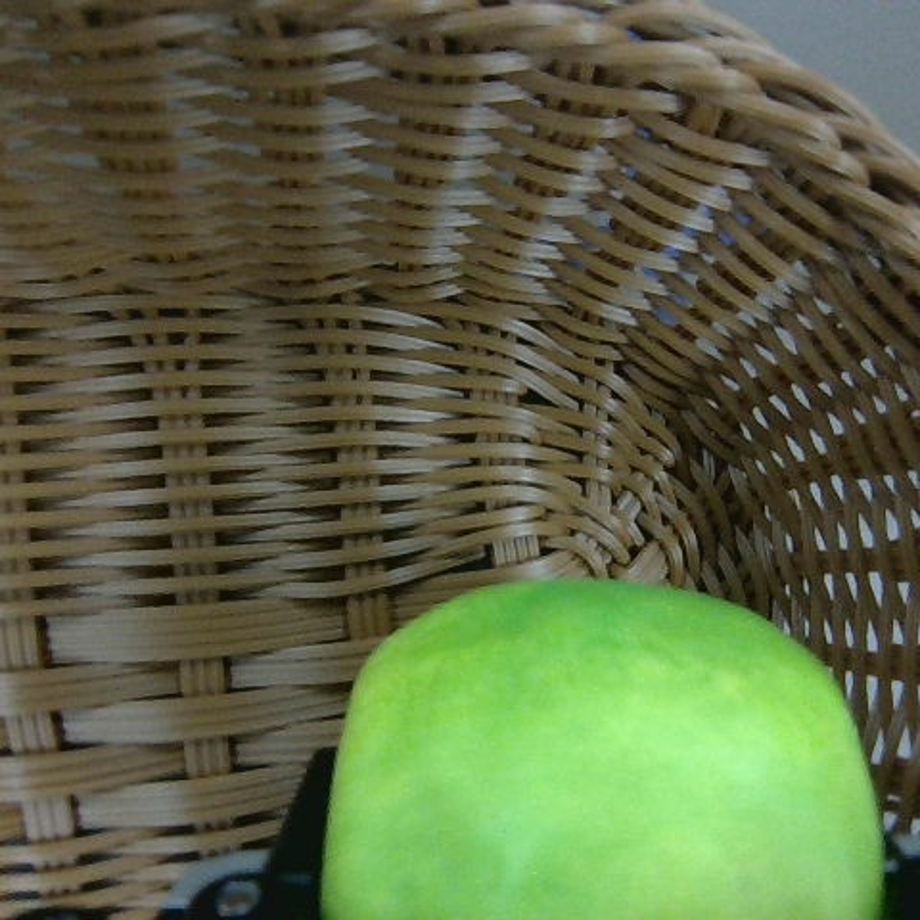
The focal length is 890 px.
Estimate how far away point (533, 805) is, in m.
0.108
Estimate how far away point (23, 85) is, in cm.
13.6
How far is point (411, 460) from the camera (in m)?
0.189
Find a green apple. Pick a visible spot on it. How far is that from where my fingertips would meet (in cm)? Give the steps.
Where the fingertips would meet: pixel (560, 781), depth ≈ 16.0 cm
Green apple: pixel (564, 748), depth ≈ 11.0 cm
Ahead = object depth − fingertip depth = 11.0 − 16.0 = -5.0 cm
Right of the fingertips ≈ -0.3 cm
Down from the fingertips ≈ -2.2 cm
Straight-line distance = √(ahead² + right² + down²) = √((-5.0)² + (-0.3)² + (-2.2)²) = 5.5 cm
